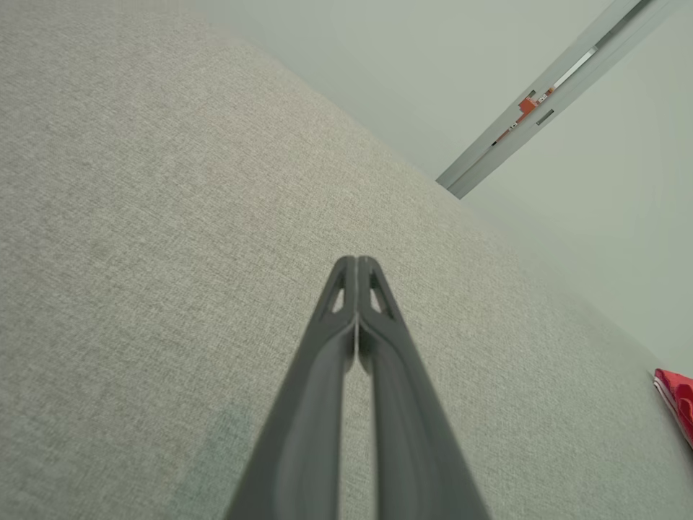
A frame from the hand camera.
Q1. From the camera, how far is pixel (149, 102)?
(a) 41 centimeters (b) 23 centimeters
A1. b

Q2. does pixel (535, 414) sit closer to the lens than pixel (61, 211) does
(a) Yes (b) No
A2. b

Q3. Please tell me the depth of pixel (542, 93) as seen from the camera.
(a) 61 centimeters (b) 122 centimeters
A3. a

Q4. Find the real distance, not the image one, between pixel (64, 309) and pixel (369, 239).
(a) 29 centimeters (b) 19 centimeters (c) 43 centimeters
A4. b

